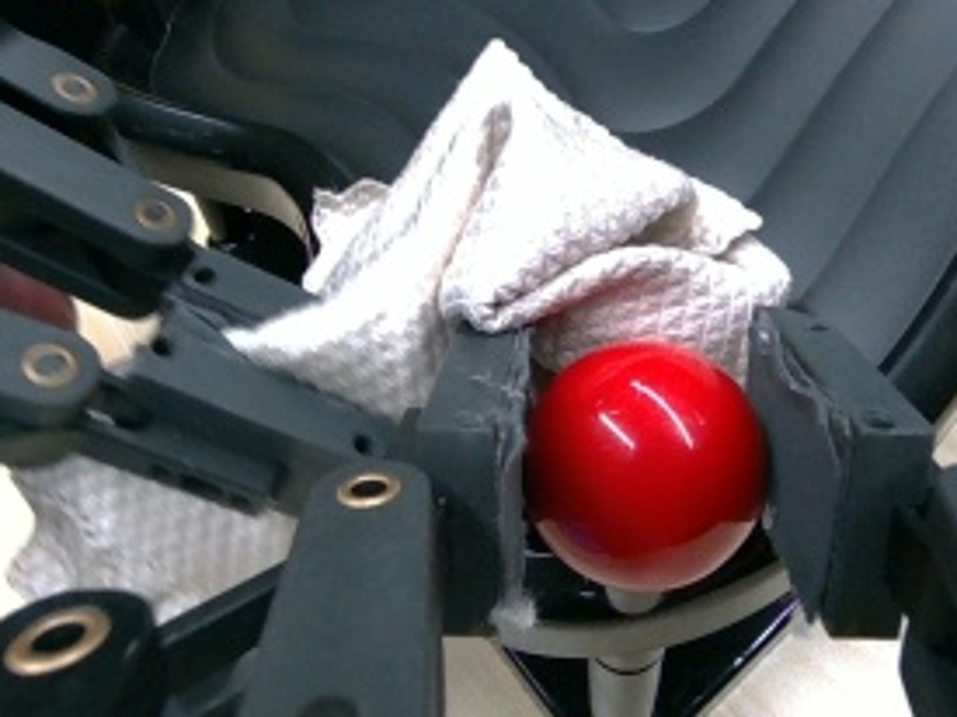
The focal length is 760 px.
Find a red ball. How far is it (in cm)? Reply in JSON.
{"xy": [645, 464], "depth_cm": 8.3}
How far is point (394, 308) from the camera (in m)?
0.096
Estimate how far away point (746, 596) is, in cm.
10.6
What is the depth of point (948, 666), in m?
0.065
